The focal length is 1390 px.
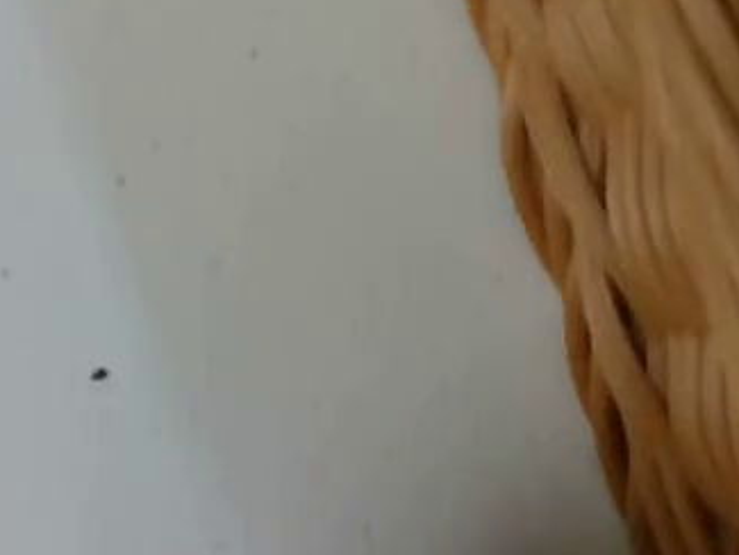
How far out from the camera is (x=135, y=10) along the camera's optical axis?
0.514 ft

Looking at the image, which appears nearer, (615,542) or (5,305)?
(5,305)

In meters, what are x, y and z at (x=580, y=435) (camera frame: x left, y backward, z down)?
(-0.028, -0.180, 0.021)

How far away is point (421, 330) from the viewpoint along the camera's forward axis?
17.0 centimetres

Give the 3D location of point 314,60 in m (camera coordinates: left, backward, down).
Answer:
(0.006, -0.166, -0.025)

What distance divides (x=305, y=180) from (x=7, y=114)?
0.112 feet

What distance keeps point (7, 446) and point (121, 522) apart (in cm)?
1.5

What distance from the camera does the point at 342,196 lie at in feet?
0.55

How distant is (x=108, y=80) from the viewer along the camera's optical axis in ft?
0.51

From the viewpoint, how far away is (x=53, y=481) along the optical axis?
14.7 cm

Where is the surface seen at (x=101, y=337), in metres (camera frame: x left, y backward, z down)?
(0.029, -0.151, 0.007)

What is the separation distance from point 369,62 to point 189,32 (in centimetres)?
2.3

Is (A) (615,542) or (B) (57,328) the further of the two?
(A) (615,542)

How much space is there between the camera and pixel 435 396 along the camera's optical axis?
170 millimetres

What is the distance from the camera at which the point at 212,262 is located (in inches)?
6.21

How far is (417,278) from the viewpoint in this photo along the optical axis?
6.71 inches

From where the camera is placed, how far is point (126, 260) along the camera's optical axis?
15.3 cm

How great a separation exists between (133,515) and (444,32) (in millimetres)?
70

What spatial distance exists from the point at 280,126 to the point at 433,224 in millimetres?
23
